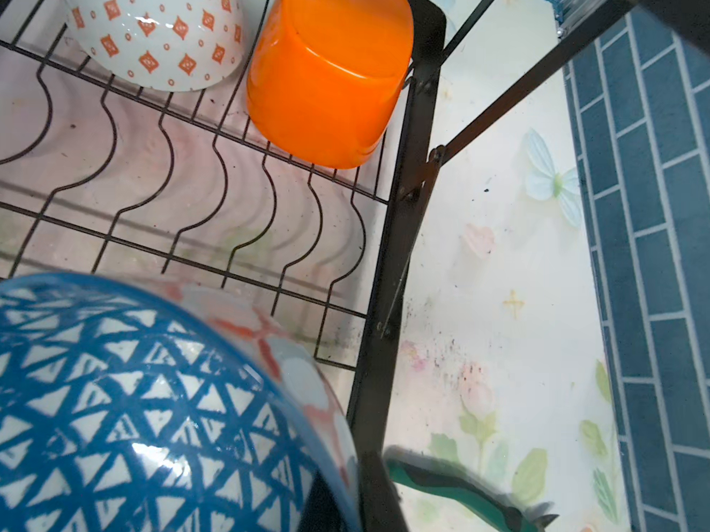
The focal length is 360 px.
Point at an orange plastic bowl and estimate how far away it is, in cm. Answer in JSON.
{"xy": [329, 66], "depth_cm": 20.9}
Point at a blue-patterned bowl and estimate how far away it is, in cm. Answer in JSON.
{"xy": [140, 428], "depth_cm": 12.7}
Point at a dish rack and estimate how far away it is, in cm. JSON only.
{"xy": [7, 164], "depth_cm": 22.4}
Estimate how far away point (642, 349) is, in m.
0.41
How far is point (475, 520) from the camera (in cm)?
28.7
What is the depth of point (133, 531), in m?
0.12
